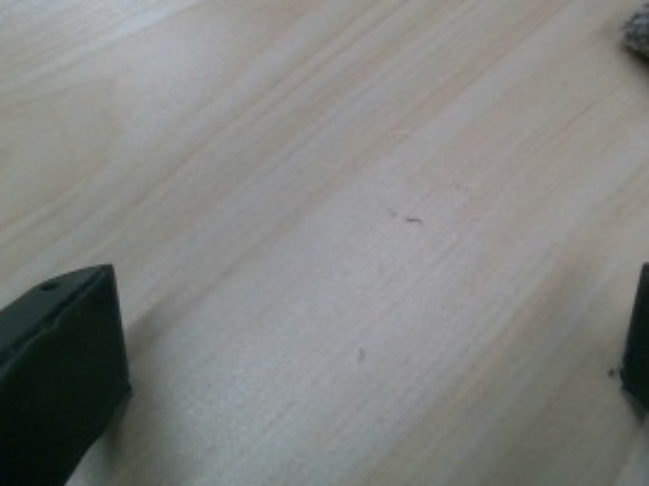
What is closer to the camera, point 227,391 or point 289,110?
point 227,391

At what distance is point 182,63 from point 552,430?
0.390ft

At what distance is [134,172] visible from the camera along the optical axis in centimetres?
11.7

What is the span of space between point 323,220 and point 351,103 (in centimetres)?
3.4

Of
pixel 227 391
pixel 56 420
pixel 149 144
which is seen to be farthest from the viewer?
pixel 149 144

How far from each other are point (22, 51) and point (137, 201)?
0.193ft

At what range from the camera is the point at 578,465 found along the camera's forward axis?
9.0 centimetres

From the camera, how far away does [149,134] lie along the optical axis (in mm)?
123

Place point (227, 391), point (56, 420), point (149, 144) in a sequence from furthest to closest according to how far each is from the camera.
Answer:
point (149, 144), point (227, 391), point (56, 420)

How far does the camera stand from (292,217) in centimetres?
11.2

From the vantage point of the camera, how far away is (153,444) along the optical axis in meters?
0.091

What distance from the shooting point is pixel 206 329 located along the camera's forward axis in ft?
0.330

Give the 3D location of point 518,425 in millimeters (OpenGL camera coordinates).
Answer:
(35, -33, -93)

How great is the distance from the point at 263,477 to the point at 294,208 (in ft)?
0.179

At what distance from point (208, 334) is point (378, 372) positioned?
3.3 centimetres

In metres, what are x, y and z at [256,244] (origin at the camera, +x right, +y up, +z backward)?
(-0.014, 0.000, -0.109)

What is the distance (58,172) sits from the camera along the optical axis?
0.117 meters

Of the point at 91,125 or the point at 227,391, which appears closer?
the point at 227,391

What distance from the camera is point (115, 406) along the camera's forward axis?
0.283ft

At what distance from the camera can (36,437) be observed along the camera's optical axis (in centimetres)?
6.2

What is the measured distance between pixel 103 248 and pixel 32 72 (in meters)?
0.057

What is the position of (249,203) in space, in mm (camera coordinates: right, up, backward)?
(-17, 9, -114)

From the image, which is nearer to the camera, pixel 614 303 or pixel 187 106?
pixel 614 303
